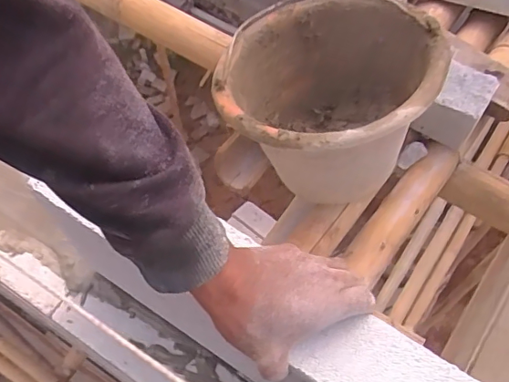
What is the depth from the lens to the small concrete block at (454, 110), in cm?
68.0
